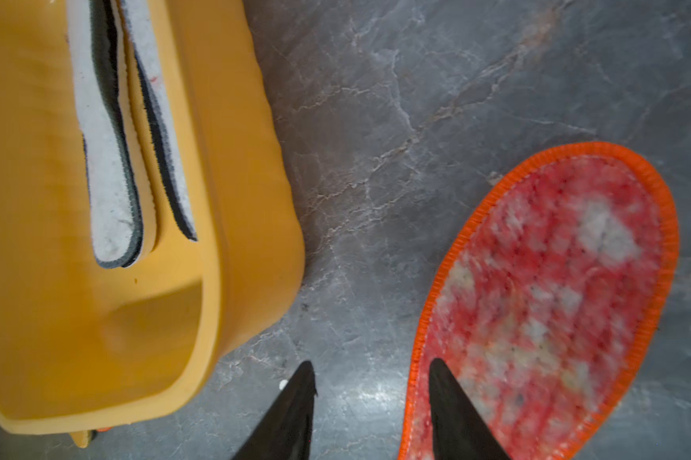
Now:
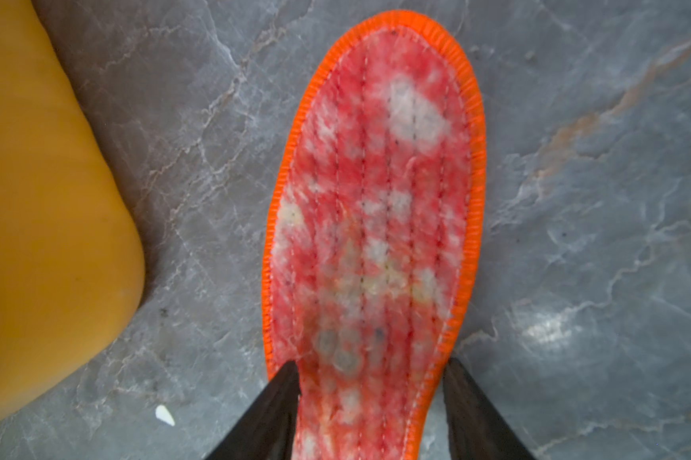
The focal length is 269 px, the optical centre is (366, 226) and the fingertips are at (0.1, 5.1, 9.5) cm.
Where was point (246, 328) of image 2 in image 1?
[376, 338]
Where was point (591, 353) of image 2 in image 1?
out of view
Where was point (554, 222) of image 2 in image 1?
out of view
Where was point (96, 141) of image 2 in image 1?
[283, 164]
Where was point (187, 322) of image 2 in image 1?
[323, 319]
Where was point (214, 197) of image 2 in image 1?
[370, 227]
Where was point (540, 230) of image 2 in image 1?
[683, 325]
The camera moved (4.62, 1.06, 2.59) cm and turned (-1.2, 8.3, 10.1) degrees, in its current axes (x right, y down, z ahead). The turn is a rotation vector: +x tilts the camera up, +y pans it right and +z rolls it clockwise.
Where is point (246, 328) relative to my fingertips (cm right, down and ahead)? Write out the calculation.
Same point in image 1: (376, 338)
Lens distortion: small
Without the rotation = (376, 338) rotated by (1.2, -8.3, -10.1) degrees = (356, 331)
Parallax in x = 356 − 246 = 110 px
Pixels from centre = 356 − 366 = -10 px
Depth = (focal length × move right − pixels from centre × move ahead) / parallax = (269 × 4.62 − (-10) × 2.59) / 110 = (1242.78 − (-25.9)) / 110 = 1268.68 / 110 = 11.5 cm
Right of the camera ≈ -5.2 cm
Down from the camera ≈ 4.1 cm
Offset = (right, down, depth) − fingertips = (-5.2, 4.1, 11.5) − (0.1, 5.1, 9.5) = (-5.3, -1.0, 2.0) cm
Between the fingers? no
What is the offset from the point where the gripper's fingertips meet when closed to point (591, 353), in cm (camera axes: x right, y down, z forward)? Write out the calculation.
Same point in image 1: out of view, so can't triangulate
Depth ≈ 8.5 cm
Right of the camera ≈ 7.1 cm
Down from the camera ≈ 3.8 cm
Offset = (right, down, depth) − fingertips = (7.1, 3.8, 8.5) − (0.1, 5.1, 9.5) = (7.0, -1.3, -1.0) cm
Between the fingers? no
